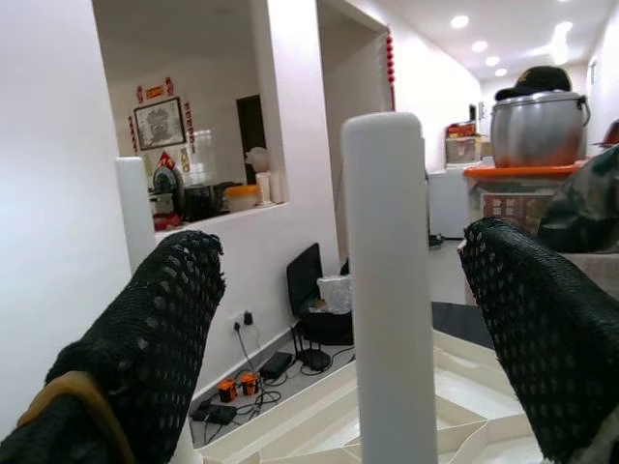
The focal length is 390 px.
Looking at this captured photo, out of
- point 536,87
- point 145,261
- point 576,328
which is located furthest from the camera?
point 536,87

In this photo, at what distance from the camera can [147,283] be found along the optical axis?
0.236ft

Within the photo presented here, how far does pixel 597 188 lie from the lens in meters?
1.11

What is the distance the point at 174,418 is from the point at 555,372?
0.220 ft

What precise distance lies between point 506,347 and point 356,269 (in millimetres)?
37

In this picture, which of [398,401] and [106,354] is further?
[398,401]

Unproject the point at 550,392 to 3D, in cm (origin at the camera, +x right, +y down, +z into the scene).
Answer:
(4.2, 2.8, 6.7)

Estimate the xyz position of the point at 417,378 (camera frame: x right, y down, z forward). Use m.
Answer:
(0.027, 0.037, 0.097)

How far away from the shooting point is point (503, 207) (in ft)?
4.02

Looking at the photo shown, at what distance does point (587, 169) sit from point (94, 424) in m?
1.34

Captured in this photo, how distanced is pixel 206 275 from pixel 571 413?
74 mm

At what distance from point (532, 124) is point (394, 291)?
131.2 cm

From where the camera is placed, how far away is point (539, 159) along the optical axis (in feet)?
3.89

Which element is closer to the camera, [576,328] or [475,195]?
[576,328]

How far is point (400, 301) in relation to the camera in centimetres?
9.4

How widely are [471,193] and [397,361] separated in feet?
4.24

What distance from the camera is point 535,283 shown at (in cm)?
7.0

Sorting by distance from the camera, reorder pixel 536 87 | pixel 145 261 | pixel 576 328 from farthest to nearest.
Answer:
pixel 536 87 → pixel 145 261 → pixel 576 328

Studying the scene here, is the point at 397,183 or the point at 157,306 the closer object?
the point at 157,306

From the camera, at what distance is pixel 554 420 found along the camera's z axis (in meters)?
0.07

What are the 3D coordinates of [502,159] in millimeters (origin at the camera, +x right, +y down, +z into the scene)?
(627, -222, 1272)

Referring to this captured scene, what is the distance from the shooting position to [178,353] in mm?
73

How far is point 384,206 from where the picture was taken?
93mm
